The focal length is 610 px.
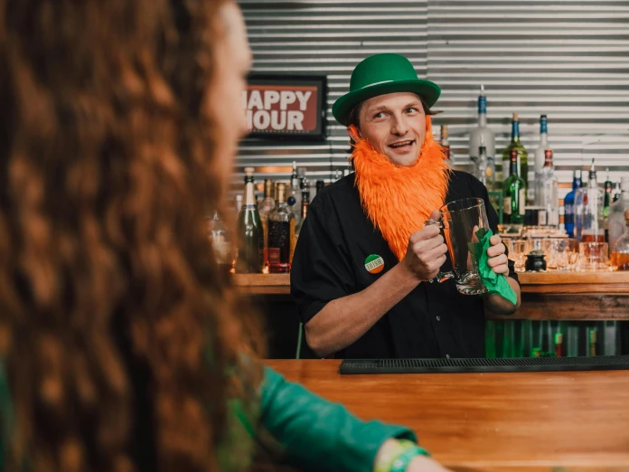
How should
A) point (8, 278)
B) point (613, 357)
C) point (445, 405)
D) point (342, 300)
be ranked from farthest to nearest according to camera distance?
point (342, 300)
point (613, 357)
point (445, 405)
point (8, 278)

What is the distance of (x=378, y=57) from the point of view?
2.02m

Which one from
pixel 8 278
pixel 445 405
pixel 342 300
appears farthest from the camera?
pixel 342 300

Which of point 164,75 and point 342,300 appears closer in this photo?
point 164,75

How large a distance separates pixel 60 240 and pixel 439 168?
1.72 metres

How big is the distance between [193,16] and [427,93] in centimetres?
166

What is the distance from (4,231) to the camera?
1.56 feet

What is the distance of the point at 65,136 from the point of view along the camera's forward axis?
1.60 ft

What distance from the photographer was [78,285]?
49 cm

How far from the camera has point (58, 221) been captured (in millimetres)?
489

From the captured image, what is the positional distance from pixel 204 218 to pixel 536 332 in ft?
8.51

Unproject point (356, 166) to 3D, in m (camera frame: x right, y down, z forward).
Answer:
(0.14, -0.24, 2.07)

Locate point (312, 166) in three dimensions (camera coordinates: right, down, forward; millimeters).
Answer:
(-12, -365, 3205)

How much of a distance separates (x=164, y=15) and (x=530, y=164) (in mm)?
2897

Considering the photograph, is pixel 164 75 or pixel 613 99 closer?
pixel 164 75

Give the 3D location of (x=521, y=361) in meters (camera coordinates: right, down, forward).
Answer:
(0.46, 0.28, 1.36)

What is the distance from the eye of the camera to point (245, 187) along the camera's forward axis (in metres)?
2.88

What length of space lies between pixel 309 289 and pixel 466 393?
0.84 meters

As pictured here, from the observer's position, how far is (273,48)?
320cm

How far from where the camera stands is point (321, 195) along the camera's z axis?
6.86ft

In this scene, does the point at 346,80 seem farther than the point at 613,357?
Yes

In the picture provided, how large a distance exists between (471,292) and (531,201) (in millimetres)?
1766

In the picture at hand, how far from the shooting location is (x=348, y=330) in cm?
175
